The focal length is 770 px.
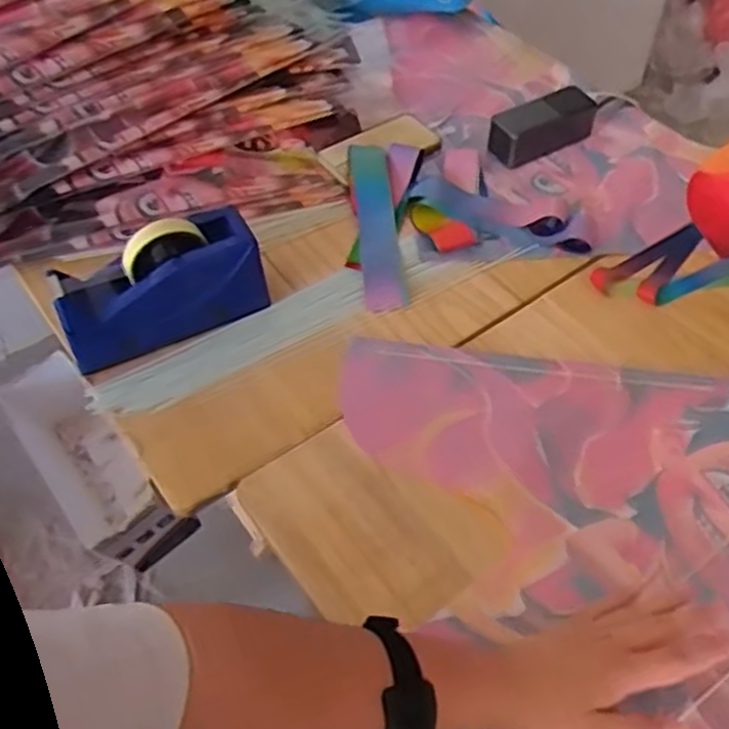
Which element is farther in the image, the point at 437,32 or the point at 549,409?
the point at 437,32

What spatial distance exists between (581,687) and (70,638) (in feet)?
1.094

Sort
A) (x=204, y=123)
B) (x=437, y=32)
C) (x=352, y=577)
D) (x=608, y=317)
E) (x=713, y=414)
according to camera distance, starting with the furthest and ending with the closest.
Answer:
(x=437, y=32), (x=204, y=123), (x=608, y=317), (x=713, y=414), (x=352, y=577)

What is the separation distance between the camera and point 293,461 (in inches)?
27.67

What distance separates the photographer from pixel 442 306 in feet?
2.676

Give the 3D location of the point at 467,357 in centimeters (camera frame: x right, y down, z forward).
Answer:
(10.3, -0.7, 77.1)

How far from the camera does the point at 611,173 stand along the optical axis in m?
0.936

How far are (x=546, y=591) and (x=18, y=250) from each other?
0.637m

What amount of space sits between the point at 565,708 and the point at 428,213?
0.555 m

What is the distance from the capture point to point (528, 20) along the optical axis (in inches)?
49.52

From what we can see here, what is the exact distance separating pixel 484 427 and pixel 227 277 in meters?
0.286

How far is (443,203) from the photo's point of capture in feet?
2.929

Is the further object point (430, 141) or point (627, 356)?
point (430, 141)

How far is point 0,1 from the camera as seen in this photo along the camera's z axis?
0.906m

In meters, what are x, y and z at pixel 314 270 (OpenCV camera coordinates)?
(-0.055, -0.104, 0.851)

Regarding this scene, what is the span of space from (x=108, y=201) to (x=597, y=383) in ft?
1.858

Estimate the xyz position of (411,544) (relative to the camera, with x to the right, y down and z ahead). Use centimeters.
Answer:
(4.0, 15.3, 65.3)

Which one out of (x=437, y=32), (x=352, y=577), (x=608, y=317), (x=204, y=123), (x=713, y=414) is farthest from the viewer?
(x=437, y=32)

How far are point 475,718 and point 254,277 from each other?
17.90 inches

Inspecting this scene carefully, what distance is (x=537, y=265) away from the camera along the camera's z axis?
84.1 centimetres

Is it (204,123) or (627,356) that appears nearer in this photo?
(627,356)

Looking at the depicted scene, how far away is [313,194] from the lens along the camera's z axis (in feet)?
3.010

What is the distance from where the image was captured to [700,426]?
71.2 cm
